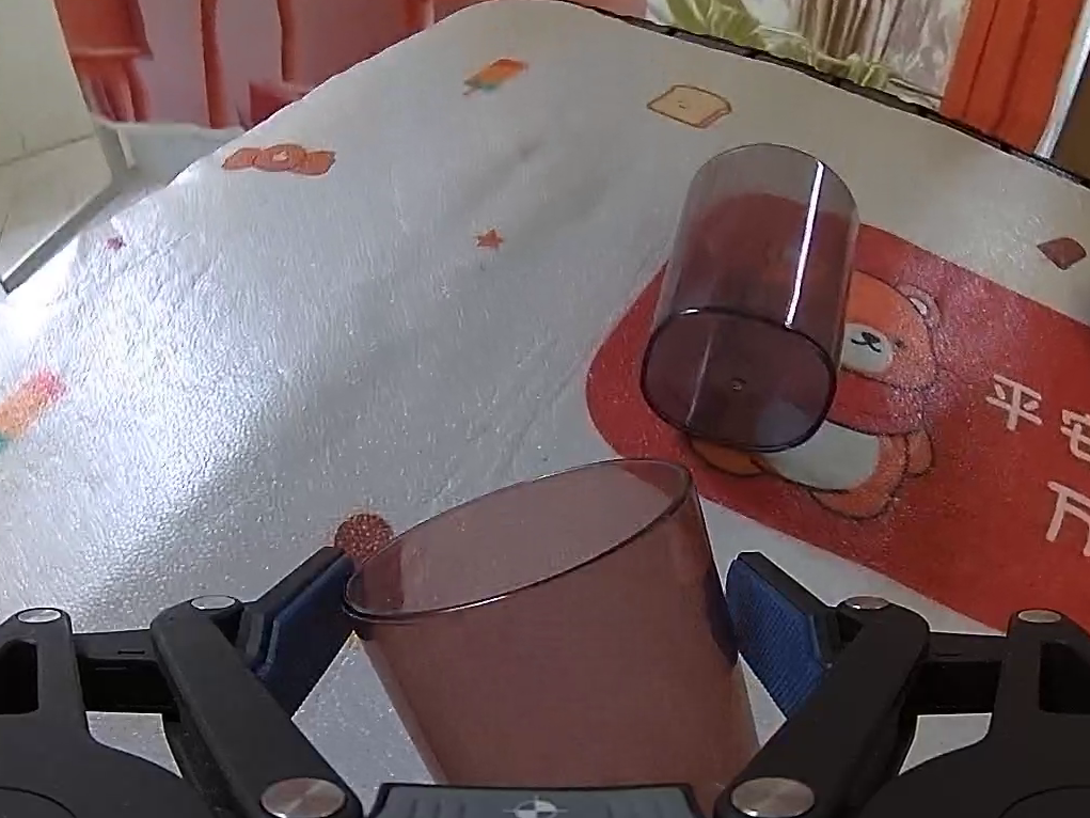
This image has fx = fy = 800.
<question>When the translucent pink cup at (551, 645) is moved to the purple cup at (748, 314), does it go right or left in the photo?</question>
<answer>Right.</answer>
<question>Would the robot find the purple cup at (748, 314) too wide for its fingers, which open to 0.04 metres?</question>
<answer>Yes.</answer>
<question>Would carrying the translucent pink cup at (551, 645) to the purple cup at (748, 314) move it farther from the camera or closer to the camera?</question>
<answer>Farther.</answer>
